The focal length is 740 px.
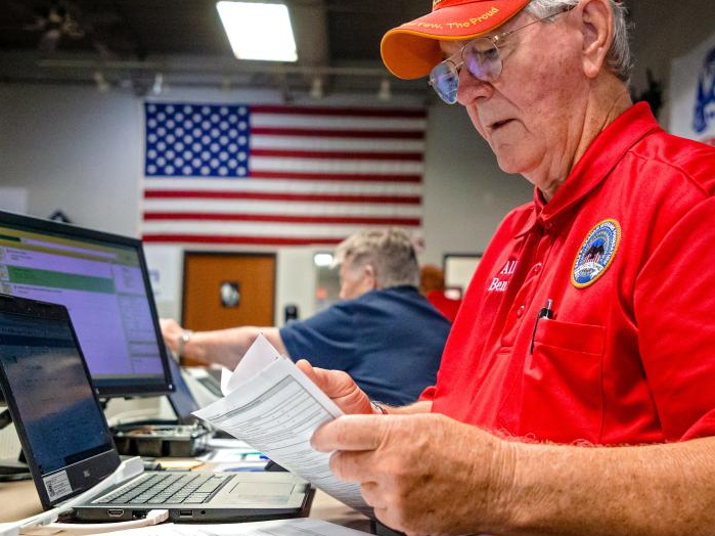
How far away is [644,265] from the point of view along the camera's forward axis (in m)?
0.81

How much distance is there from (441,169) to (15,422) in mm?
7689

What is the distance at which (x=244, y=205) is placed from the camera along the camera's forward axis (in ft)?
26.6

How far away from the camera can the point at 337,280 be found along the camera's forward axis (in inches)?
255

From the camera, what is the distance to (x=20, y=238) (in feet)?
4.65

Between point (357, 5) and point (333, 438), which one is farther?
point (357, 5)

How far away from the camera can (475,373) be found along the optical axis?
116 centimetres

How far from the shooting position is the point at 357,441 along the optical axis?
0.68 metres

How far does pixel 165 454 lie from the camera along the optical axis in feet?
5.34

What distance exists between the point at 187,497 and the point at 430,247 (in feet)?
24.4

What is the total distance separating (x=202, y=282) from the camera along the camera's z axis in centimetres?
835

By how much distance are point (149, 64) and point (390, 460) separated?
8.06 m

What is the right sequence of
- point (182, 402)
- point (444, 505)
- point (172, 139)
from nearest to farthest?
point (444, 505)
point (182, 402)
point (172, 139)

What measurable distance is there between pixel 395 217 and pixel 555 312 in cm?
730

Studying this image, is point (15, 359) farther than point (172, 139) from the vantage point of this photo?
No

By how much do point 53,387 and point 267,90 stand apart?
7.76 meters

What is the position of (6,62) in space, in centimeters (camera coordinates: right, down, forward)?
(-403, -236, 884)

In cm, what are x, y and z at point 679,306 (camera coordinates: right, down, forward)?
(34, 4, 75)

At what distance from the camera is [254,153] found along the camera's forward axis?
820cm

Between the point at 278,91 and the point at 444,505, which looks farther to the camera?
the point at 278,91

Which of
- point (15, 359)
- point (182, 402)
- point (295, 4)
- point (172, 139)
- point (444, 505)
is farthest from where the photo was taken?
point (172, 139)

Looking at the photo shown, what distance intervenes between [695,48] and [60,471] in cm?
468

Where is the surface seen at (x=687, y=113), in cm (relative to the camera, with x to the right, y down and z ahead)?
(207, -97, 453)
